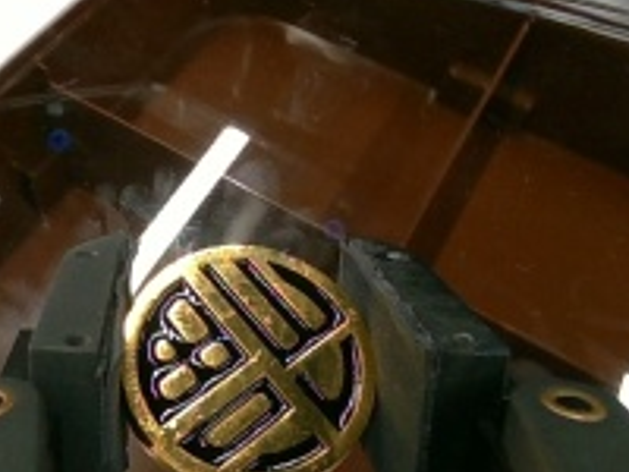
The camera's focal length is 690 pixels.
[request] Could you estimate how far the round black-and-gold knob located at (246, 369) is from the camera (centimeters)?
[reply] 8.3 centimeters
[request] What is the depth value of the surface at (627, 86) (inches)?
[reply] 10.9 inches
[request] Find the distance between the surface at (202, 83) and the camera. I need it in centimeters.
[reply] 28.8 centimeters
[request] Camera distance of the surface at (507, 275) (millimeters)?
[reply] 266 millimeters
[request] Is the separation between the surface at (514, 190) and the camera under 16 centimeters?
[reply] nope
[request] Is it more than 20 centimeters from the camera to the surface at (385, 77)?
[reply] yep
